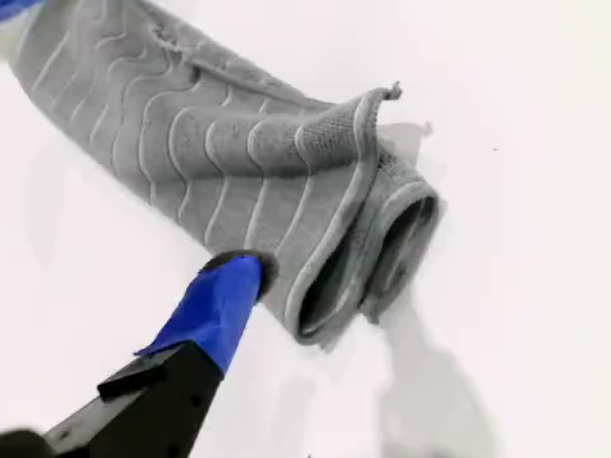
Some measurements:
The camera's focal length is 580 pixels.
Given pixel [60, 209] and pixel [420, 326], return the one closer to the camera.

Pixel [420, 326] sits closer.

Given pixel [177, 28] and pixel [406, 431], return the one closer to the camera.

Pixel [406, 431] sits closer.

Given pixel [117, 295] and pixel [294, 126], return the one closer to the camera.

Pixel [294, 126] sits closer.

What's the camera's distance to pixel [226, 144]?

About 0.268m from the camera.

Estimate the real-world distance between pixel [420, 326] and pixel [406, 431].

0.044m

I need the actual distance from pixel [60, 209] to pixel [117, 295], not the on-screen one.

Close to 0.095m.

